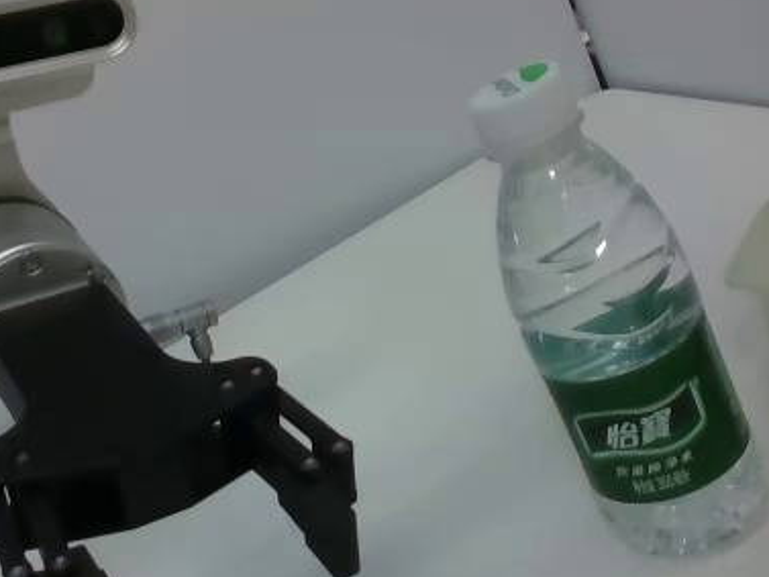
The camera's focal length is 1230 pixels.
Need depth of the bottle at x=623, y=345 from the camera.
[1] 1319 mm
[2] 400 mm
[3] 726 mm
[2]
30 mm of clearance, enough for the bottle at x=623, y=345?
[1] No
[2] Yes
[1]
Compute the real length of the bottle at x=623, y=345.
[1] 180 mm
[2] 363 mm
[1]
